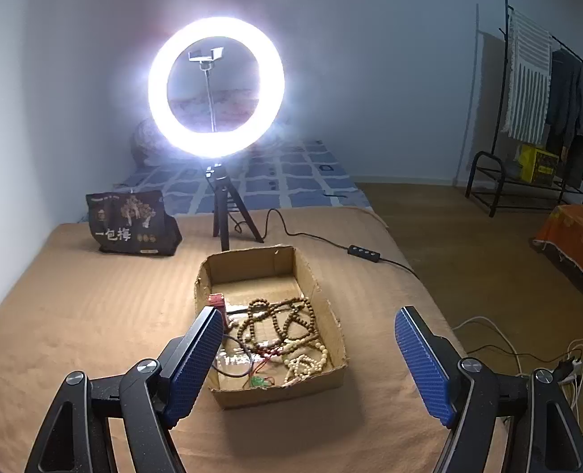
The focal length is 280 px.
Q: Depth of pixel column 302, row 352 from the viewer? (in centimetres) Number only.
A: 36.1
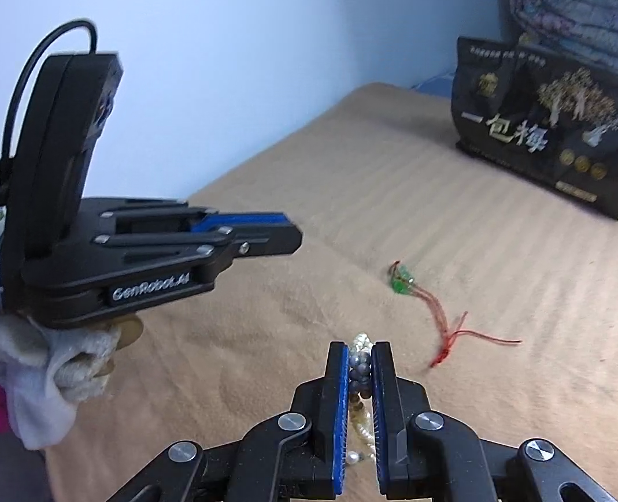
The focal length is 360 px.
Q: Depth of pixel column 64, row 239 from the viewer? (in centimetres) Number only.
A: 13.5
